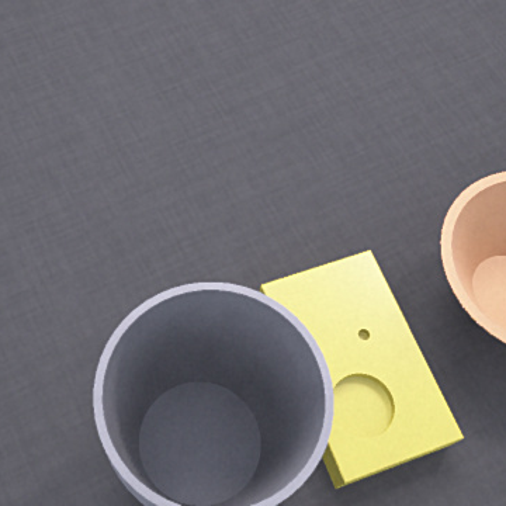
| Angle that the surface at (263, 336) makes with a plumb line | 3° |
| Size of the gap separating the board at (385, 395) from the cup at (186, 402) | 18 mm |
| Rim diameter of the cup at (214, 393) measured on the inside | 78 mm |
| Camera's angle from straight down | 26° |
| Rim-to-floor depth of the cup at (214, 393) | 90 mm |
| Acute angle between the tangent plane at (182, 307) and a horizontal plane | 89° |
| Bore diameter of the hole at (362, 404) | 30 mm |
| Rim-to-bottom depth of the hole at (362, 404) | 5 mm |
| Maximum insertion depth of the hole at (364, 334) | 4 mm |
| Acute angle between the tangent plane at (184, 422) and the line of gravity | 90° |
